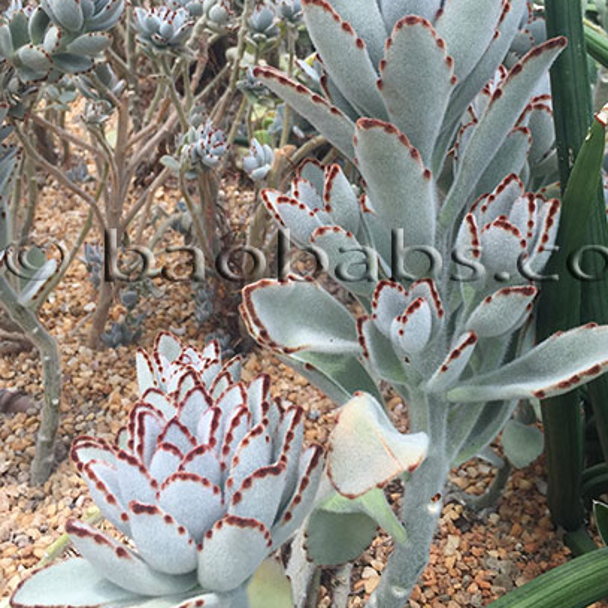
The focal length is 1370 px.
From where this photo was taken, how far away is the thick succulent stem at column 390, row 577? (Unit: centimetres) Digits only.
70.9
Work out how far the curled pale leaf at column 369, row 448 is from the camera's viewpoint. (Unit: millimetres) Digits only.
589
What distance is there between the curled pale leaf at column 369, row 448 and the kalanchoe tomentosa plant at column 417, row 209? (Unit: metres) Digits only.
0.117
